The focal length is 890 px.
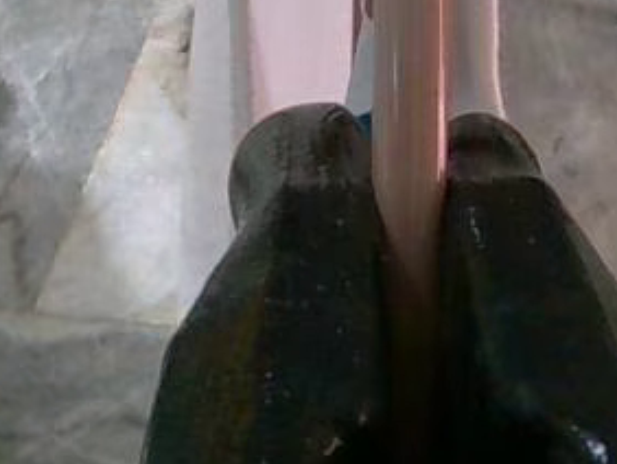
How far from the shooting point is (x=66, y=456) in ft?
2.79

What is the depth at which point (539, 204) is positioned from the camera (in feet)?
0.23

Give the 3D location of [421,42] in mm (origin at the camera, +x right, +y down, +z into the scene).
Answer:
(9, -16, 73)

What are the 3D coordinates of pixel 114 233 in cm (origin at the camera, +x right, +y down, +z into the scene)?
(-20.2, -0.1, 95.0)

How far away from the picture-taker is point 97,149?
0.99 meters

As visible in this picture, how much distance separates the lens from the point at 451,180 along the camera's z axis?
74 millimetres

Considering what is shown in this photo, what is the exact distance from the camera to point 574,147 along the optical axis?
3.299 ft

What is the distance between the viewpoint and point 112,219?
3.139 ft

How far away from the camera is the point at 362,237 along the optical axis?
0.07 metres

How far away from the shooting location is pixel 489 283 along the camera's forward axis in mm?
65

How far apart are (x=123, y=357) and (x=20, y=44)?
1.366ft

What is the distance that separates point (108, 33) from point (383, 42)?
3.450ft

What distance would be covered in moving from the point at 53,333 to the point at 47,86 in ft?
0.98

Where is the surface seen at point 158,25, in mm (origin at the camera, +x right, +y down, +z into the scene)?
(-183, -252, 1077)

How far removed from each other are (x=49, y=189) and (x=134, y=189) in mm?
91

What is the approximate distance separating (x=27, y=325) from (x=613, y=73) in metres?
0.72

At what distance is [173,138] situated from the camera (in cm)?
100.3

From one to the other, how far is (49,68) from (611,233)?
2.169 ft

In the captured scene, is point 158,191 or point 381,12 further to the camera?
point 158,191
